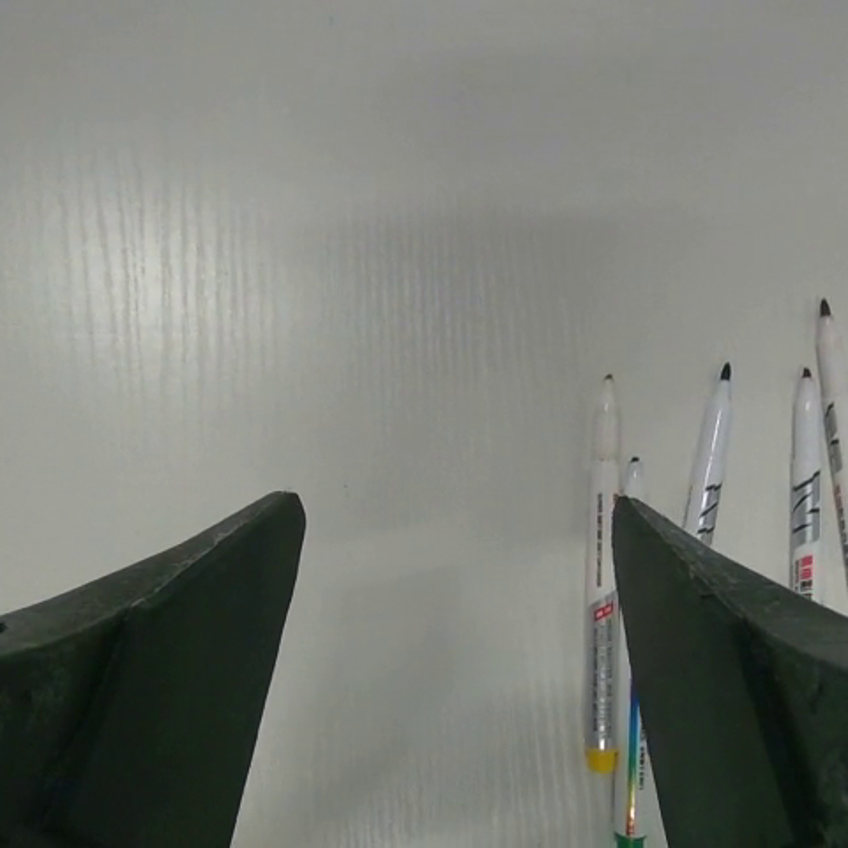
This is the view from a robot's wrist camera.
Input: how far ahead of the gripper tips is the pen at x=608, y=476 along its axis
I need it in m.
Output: 0.058 metres.
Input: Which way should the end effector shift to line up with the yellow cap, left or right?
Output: Right.
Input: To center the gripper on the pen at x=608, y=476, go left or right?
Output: Right.
